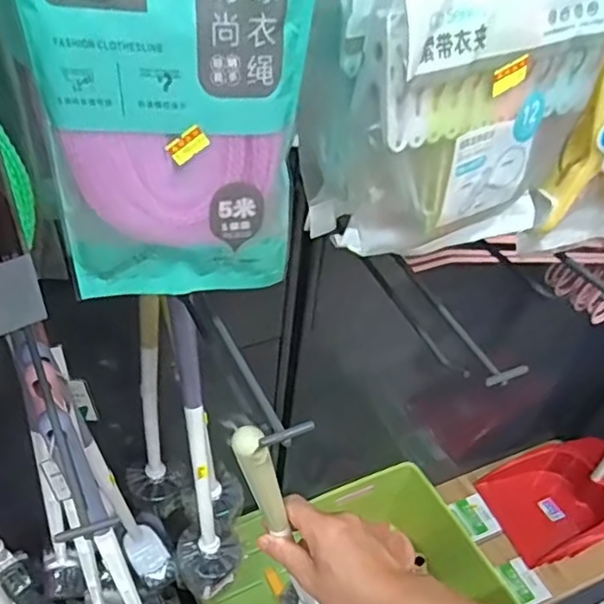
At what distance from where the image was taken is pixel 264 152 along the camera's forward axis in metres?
0.36

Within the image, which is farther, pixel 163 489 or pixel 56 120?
pixel 163 489

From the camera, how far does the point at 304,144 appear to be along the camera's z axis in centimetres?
38.8

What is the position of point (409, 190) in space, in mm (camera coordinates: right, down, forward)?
(56, -53, 350)

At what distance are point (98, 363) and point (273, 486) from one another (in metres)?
0.55

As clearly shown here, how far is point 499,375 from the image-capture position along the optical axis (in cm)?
47.0

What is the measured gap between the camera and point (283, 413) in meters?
0.95

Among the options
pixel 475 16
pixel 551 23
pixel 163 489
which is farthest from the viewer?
pixel 163 489

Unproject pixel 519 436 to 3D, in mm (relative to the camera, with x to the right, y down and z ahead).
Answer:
(593, 385, 1666)

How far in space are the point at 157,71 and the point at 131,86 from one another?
0.01 m

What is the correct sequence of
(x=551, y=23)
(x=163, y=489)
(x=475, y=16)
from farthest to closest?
(x=163, y=489), (x=551, y=23), (x=475, y=16)

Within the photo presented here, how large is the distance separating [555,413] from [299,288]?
106.4 cm

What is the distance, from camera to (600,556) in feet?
4.82

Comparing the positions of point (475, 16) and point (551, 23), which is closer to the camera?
point (475, 16)

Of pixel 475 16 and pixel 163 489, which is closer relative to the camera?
pixel 475 16

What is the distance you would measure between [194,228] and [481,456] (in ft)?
4.99

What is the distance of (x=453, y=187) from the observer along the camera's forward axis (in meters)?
0.35

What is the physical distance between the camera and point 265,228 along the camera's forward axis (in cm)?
39.0

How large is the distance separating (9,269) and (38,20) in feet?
0.36

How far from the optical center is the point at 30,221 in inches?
15.60

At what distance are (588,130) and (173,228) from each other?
264 millimetres

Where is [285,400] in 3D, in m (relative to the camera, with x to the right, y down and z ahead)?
(-0.027, 0.166, 0.967)

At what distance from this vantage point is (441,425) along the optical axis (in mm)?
1703
